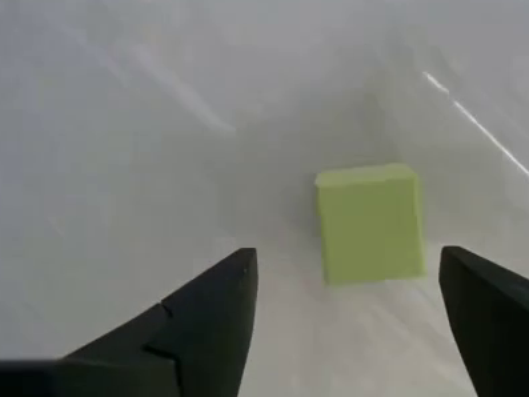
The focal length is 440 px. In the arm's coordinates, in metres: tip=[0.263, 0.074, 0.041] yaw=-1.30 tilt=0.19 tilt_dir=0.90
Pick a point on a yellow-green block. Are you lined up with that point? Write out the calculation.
Yellow-green block: pixel (369, 221)
Spot straight below the gripper: (361, 245)
Error right in the picture ≈ 0.002 m
Error up in the picture ≈ 0.008 m
Picture right, in the arm's axes = (cos(yaw), sin(yaw)) = (cos(-1.30), sin(-1.30)) = (0.267, -0.964)
Picture up, in the arm's axes = (-sin(yaw), cos(yaw)) = (0.964, 0.267)
Move = error right × picture right + error up × picture up = 0.002 × (0.267, -0.964) + 0.008 × (0.964, 0.267) = (0.008, 0.000) m
Goal = tip + move = (0.263, 0.074) + (0.008, 0.000) = (0.271, 0.074) m
Distance to move = √(0.008² + 0.000²) = 0.008 m
Lined up (within 0.02 m)? 0.008 < 0.02, so yes
